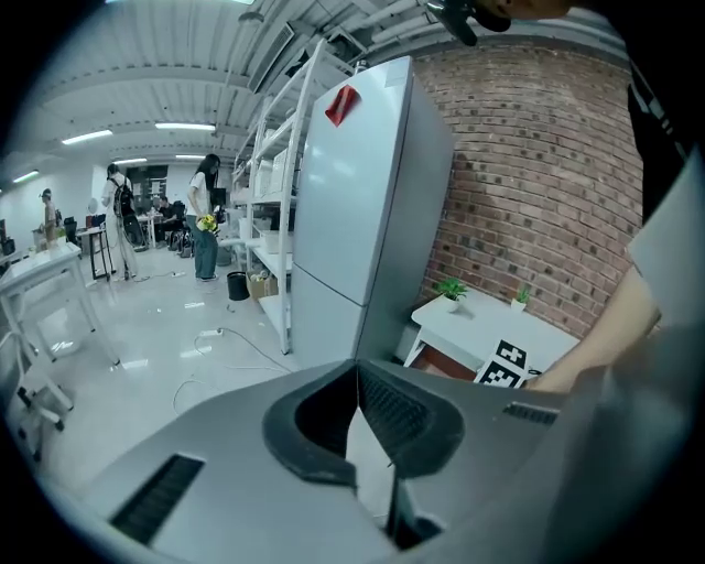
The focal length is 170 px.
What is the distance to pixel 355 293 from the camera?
533mm

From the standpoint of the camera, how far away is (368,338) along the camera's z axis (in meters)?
0.66

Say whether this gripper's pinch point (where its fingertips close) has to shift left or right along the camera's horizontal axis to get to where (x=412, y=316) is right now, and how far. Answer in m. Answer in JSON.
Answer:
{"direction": "right", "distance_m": 0.148}

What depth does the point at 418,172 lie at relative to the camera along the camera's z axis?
48.5 centimetres

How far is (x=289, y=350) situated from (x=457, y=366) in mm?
1037

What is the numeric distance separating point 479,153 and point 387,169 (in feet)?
2.30

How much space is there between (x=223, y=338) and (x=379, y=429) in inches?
56.12

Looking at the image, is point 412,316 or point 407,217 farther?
point 407,217

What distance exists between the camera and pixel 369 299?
0.54 m

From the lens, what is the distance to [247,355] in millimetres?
968

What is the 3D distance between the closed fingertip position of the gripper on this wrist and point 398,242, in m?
0.50

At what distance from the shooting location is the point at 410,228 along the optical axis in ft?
1.90

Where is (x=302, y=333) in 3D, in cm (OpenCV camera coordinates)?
(-28.0, 28.9, 87.4)

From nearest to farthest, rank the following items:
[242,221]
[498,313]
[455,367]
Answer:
[455,367]
[498,313]
[242,221]

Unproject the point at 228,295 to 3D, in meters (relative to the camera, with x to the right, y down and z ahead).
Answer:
(-1.349, 0.159, 1.551)

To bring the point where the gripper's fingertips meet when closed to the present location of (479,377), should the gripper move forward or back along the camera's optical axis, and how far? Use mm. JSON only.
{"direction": "forward", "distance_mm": 93}

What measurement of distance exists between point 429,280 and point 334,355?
67.9 cm

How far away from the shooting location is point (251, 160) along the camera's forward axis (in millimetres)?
1181

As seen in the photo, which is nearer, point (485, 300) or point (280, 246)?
point (485, 300)

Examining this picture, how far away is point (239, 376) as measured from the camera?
0.81 meters

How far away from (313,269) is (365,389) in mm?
630

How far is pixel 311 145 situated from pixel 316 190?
8.96 inches

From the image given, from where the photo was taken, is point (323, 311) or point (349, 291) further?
point (323, 311)

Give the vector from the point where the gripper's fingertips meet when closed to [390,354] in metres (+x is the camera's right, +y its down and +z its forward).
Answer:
(0.237, 0.424, 0.906)

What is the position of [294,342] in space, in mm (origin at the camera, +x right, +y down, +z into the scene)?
(-370, 388, 988)

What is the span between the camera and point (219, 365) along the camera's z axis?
2.728 feet

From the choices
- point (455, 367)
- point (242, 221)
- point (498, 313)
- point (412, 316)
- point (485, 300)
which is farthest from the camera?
point (242, 221)
